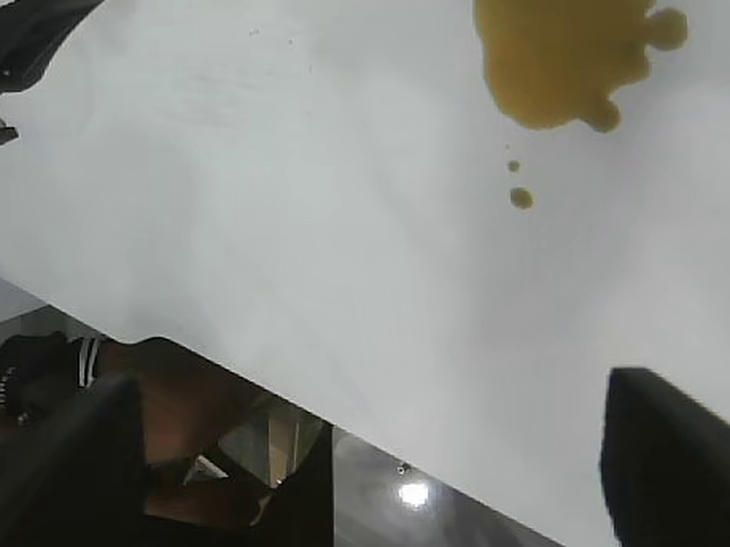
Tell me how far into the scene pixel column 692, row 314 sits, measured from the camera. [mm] The camera is 321mm from pixel column 692, row 314.
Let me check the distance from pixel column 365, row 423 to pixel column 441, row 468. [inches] Roughly 1.9in.
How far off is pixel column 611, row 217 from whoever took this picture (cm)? 33.0cm or so.
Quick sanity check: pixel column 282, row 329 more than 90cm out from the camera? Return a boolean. False
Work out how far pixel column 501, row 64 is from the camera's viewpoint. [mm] Pixel column 501, row 64 sits about 340mm away.
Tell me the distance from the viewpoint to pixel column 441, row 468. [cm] About 41.9cm.
